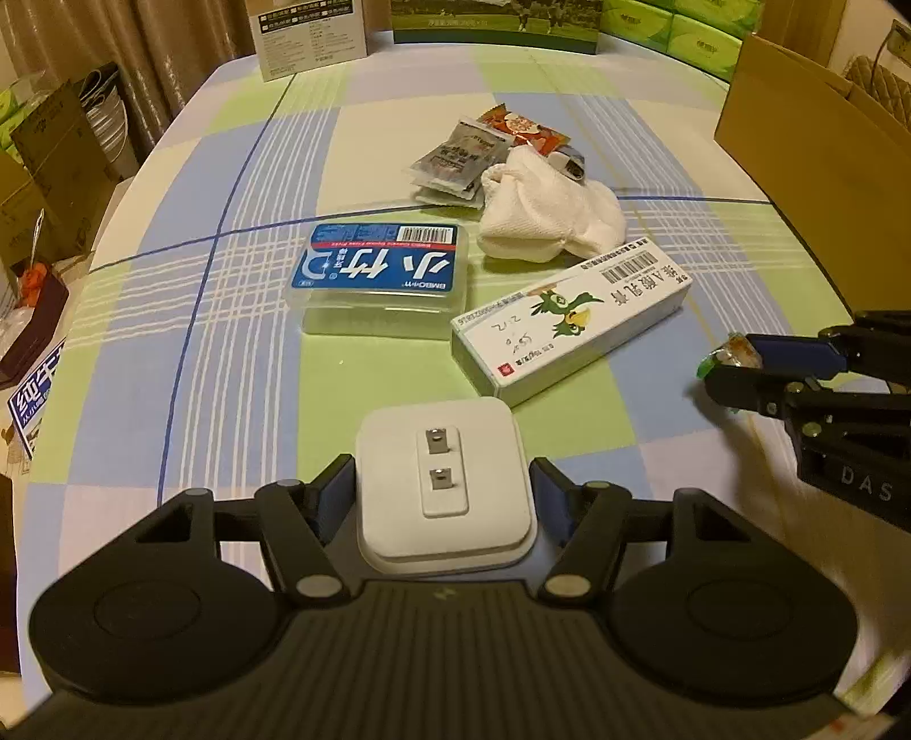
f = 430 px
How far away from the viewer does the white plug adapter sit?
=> 0.132 metres.
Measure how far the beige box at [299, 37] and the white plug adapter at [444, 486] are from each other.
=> 0.519 metres.
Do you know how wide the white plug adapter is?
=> 0.056 metres.
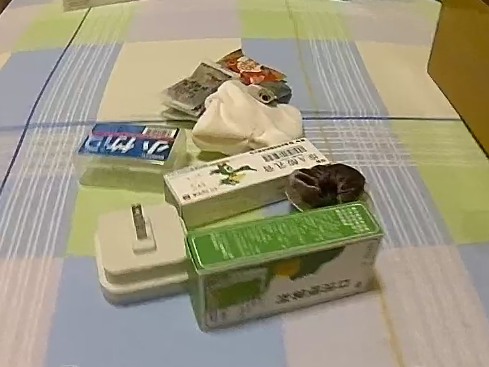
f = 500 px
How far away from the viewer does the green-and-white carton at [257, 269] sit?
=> 0.287 metres.
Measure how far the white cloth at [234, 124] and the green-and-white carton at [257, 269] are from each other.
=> 0.177 metres.
